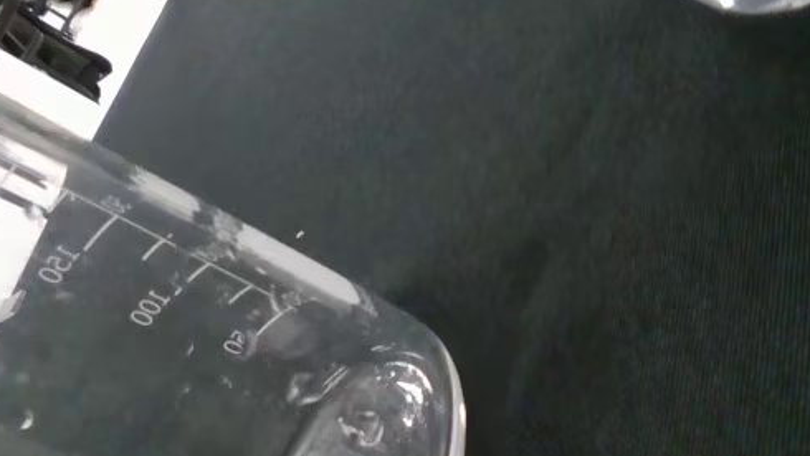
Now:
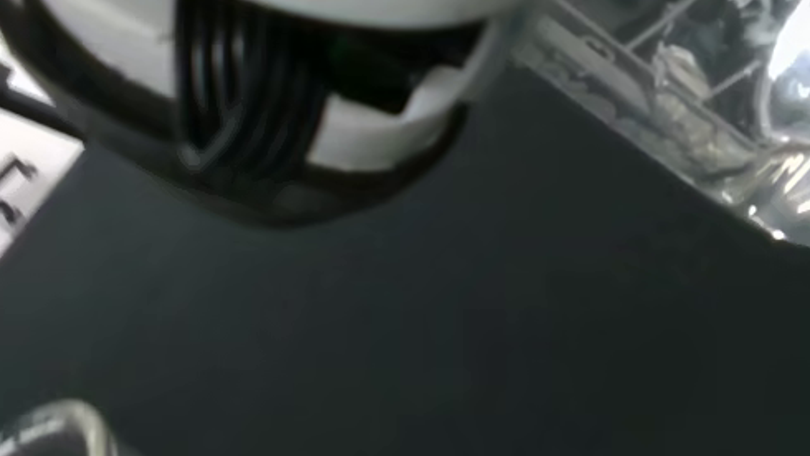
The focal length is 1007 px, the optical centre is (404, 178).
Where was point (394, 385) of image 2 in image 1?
[418, 71]
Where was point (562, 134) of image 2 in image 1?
out of view
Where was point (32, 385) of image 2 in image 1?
hidden
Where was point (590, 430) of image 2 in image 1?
[625, 20]
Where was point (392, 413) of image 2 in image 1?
[416, 98]
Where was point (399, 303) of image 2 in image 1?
out of view
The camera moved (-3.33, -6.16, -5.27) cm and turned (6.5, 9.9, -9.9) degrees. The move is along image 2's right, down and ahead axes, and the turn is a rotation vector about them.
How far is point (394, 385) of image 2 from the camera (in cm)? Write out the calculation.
Match in image 1: (418, 71)
Lens distortion: small
With the camera's turn undone = (418, 71) rotated by (-6.5, -9.9, 9.9) degrees = (252, 174)
Disparity in y = 174 - 385 = -211 px
Pixels from centre = 174 - 178 = -4 px
Depth = (focal length * move down - pixels from centre * move ahead) / disparity = (1007 * (-6.16) - (-4) * (-5.27)) / (-211) = (-6203.12 - 21.08) / (-211) = -6224.2 / (-211) = 29.5 cm
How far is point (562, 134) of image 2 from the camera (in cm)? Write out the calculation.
Match in image 1: out of view, so can't triangulate
Depth by eye ≈ 33.2 cm
